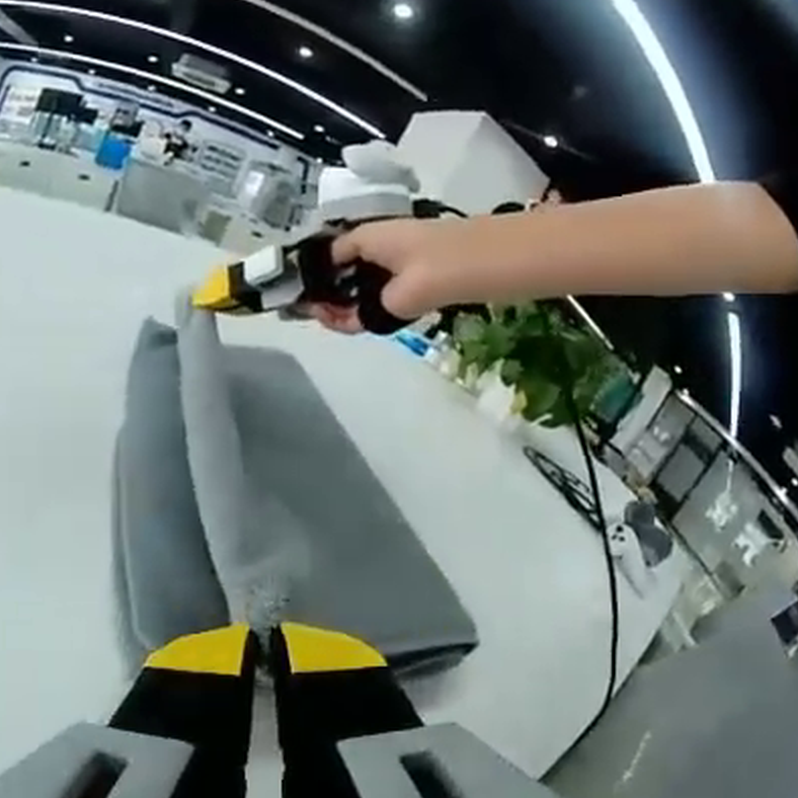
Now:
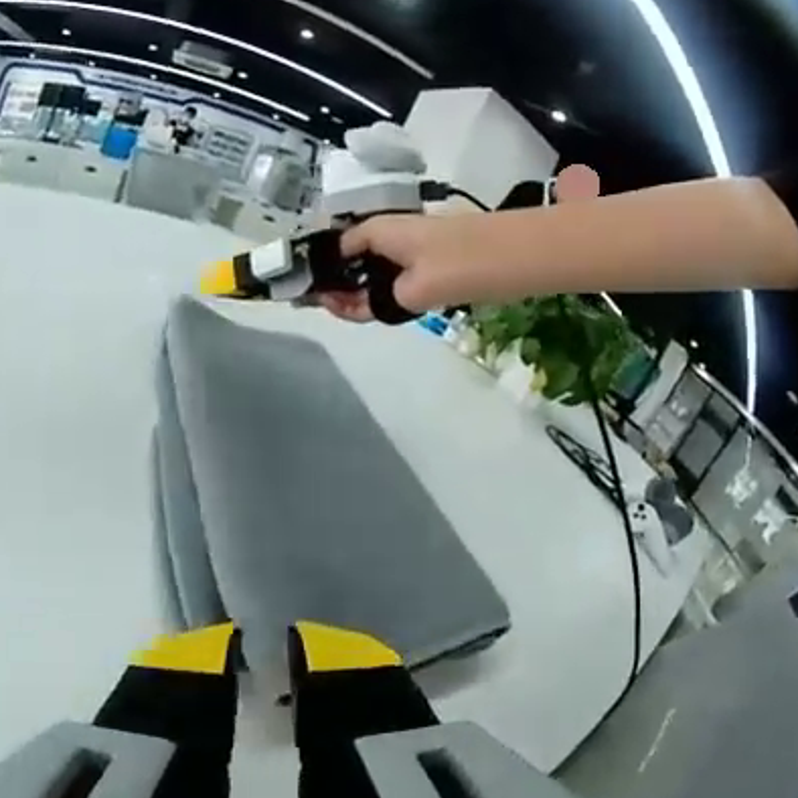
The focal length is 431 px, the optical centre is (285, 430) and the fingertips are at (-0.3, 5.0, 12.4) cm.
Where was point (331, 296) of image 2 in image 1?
[321, 307]
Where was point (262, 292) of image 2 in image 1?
[251, 302]
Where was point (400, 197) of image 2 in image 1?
[393, 205]
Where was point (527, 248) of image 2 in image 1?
[520, 250]
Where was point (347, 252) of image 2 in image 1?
[338, 258]
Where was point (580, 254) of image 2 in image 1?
[572, 255]
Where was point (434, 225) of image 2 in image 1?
[426, 230]
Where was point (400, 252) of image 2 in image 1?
[390, 257]
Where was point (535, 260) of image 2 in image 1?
[528, 261]
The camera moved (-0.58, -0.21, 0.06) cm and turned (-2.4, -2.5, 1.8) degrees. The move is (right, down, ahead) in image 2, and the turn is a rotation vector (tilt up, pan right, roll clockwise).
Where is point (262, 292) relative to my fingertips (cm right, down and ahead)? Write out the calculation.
Match in image 1: (251, 302)
Lens distortion: small
Without the rotation = (251, 302) rotated by (2.4, 2.5, -1.8) degrees = (265, 283)
Shift in y = 283 - 292 = -9 px, too small to triangulate
Depth by eye ≈ 31.4 cm
Right of the camera ≈ -1.7 cm
Down from the camera ≈ -10.4 cm
From the fingertips = (right, down, depth) - fingertips = (-1.7, -10.4, 31.4) - (-0.3, 5.0, 12.4) = (-1.4, -15.4, 19.0) cm
Would the fingertips close on that exact spot? no
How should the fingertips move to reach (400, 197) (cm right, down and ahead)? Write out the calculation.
Match in image 1: (393, 205)
Lens distortion: too large to triangulate
Depth by eye ≈ 25.1 cm
Right of the camera ≈ 7.7 cm
Down from the camera ≈ -15.6 cm
From the fingertips = (right, down, depth) - fingertips = (7.7, -15.6, 25.1) - (-0.3, 5.0, 12.4) = (8.0, -20.6, 12.7) cm
Would the fingertips close on that exact spot? no
